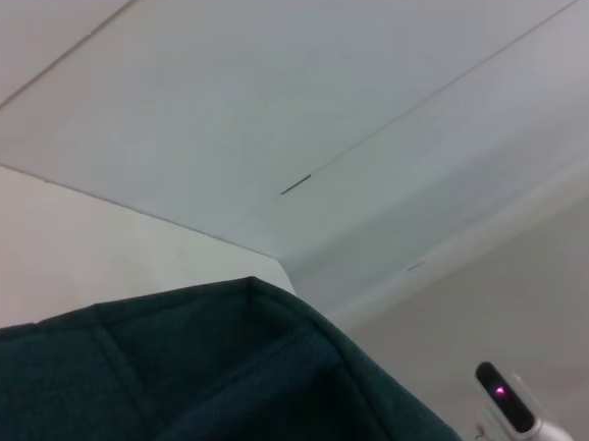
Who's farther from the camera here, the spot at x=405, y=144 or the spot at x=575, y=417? the spot at x=575, y=417
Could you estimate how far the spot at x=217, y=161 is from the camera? 60.4 centimetres
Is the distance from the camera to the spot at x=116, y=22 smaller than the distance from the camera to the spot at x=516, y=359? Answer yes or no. yes
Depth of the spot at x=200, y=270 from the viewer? 69.5 centimetres
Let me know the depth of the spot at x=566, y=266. 142.9 centimetres
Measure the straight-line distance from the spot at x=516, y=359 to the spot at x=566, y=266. 23.8 centimetres
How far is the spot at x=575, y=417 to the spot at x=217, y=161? 115.7 centimetres
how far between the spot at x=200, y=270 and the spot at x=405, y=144 28.7 centimetres
